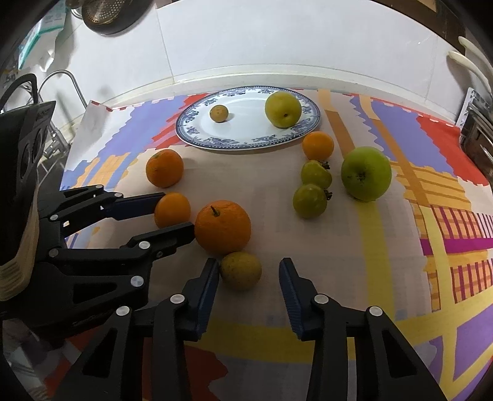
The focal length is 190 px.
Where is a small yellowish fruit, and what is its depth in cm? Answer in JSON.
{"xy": [240, 270], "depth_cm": 11.3}
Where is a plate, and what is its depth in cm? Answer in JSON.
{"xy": [197, 136], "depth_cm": 22.9}
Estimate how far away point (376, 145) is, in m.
0.21
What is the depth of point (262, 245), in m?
0.14
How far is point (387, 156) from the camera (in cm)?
19.6
